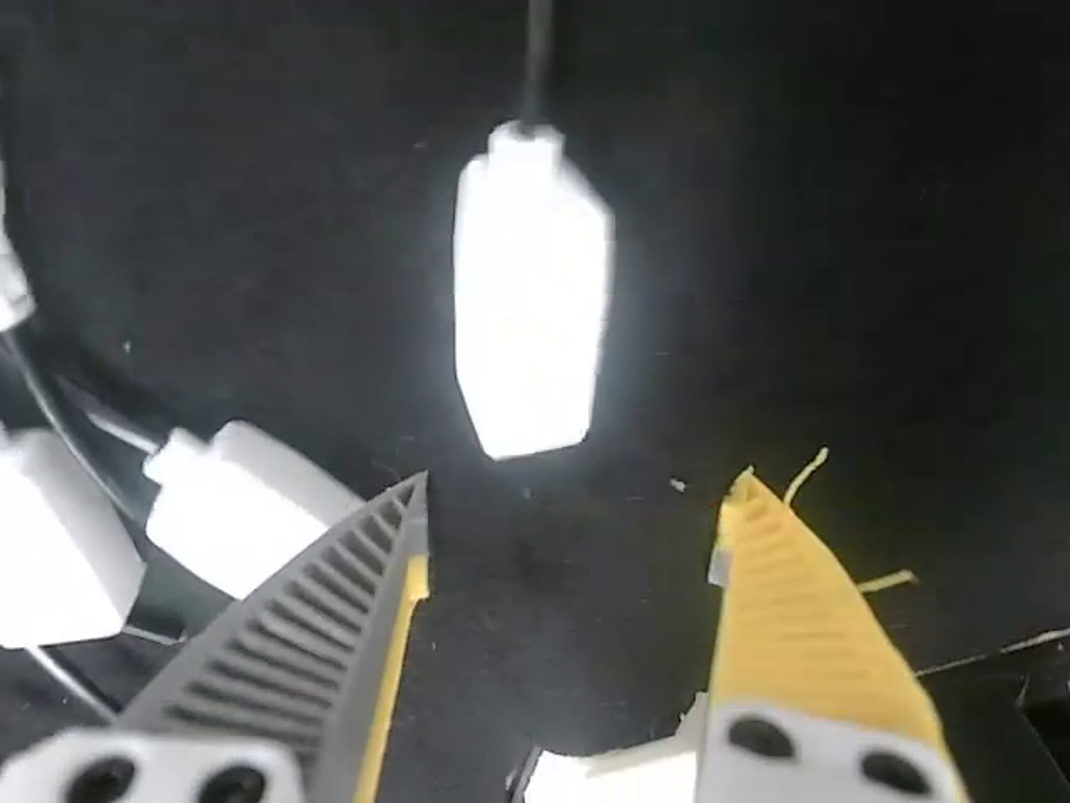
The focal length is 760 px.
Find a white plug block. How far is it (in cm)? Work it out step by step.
Pixel: (243, 502)
Endpoints: (187, 568), (283, 444)
Size in the image = sqrt((283 - 187)^2 + (568 - 444)^2) = 157 px
Actual size ≈ 3.3 cm
Distance from the camera = focal length * actual size / size in the image = 760 * 3.3 / 157 = 16.0 cm
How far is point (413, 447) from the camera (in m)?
0.175
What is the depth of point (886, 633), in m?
0.240
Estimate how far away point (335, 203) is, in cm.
13.9
